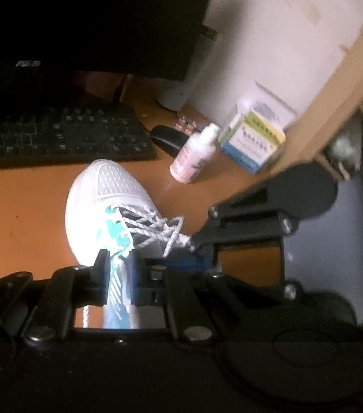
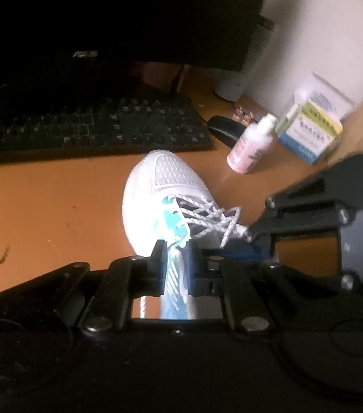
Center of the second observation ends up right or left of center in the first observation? Left.
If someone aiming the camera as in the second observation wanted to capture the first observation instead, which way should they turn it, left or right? Right.
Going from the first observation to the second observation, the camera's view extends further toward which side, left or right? Left.
